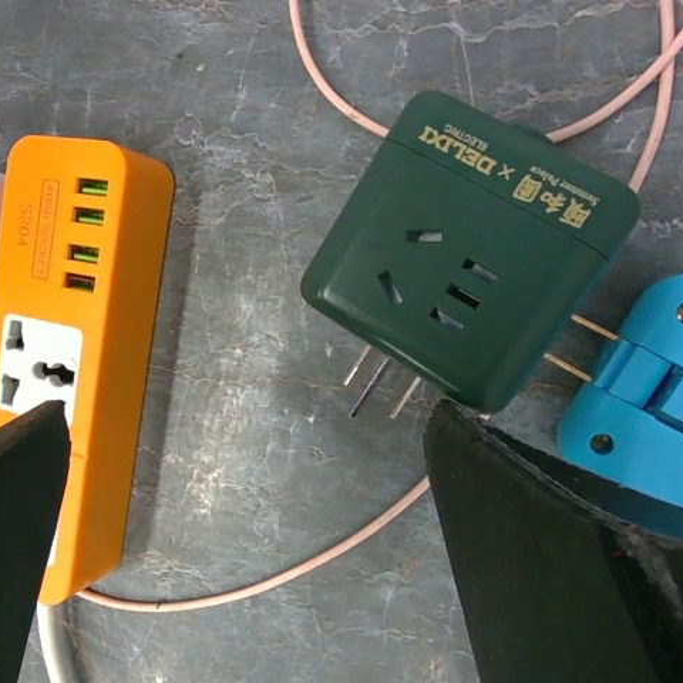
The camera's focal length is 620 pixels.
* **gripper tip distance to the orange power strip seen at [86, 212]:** 4 inches
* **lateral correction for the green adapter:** Right: 2 inches
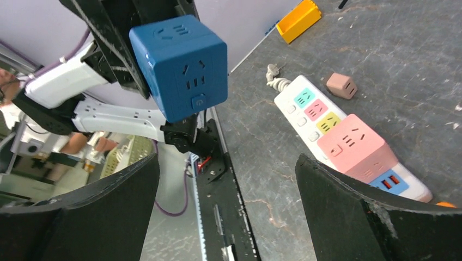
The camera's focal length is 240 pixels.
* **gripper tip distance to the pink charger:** 8 inches
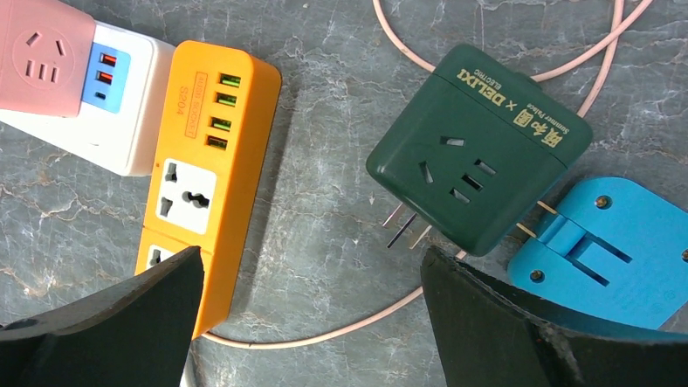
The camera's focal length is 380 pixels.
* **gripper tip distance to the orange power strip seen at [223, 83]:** 4 inches
